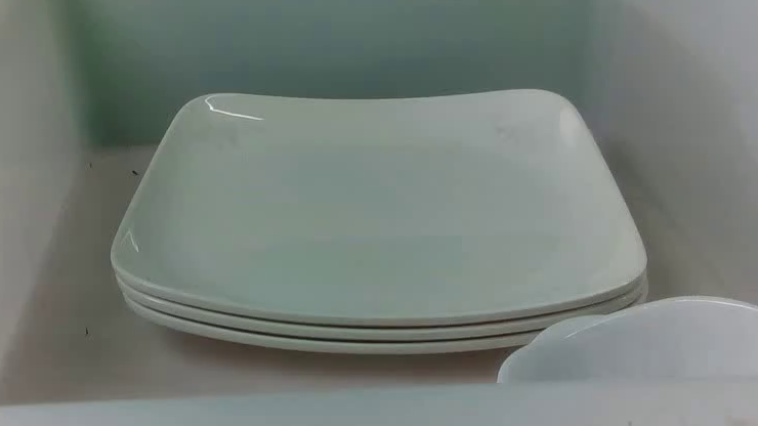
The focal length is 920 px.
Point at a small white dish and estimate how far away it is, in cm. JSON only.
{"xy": [407, 212], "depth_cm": 46.8}
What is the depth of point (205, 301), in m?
0.38
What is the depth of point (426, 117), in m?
0.54
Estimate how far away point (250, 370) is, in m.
0.40
